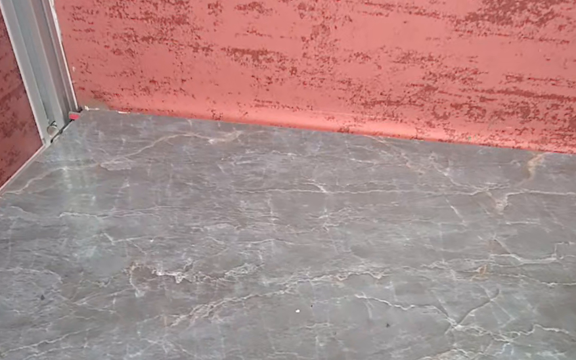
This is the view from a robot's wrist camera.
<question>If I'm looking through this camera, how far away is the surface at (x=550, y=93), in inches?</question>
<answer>17.0 in</answer>
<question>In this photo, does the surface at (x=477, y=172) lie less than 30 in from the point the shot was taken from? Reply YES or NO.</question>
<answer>YES</answer>
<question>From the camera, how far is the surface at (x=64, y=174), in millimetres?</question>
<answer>355 mm</answer>
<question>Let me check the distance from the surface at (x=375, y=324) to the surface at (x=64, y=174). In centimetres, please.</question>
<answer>26.8 cm</answer>
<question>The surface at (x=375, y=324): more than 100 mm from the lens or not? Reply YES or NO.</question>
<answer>YES</answer>
